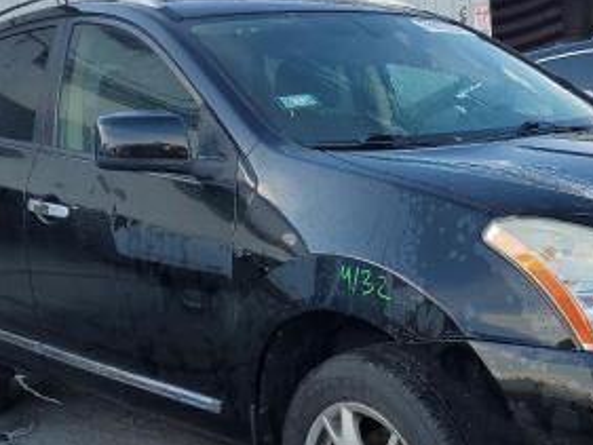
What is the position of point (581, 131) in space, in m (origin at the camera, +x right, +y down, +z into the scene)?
(0.90, -0.29, 3.41)

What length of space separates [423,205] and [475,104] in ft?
3.53

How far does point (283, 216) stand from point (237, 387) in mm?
538

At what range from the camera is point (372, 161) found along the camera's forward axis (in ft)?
9.46

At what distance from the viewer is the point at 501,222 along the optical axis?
2476 mm

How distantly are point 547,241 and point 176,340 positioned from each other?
1.33 metres

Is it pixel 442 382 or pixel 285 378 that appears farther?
pixel 285 378

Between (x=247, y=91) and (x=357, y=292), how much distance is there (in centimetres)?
86

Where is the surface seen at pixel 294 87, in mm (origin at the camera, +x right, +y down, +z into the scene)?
(-4, -407, 3363)

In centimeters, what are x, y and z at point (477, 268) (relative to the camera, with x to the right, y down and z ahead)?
(41, 10, 245)

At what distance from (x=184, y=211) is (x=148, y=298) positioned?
1.09 feet

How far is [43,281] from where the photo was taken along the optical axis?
393 cm

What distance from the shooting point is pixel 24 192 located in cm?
401

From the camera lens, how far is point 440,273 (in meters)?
2.51

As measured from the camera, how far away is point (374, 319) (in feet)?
8.64

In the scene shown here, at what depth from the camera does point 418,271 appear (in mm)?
2549

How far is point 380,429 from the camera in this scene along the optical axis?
9.04 feet

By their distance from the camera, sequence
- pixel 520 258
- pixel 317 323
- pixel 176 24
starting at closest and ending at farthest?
pixel 520 258, pixel 317 323, pixel 176 24

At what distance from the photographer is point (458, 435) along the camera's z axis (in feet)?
8.12

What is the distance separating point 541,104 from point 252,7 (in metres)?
1.04

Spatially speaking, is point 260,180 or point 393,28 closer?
point 260,180

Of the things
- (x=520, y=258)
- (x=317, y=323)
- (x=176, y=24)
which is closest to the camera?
(x=520, y=258)

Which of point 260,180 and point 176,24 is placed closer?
point 260,180
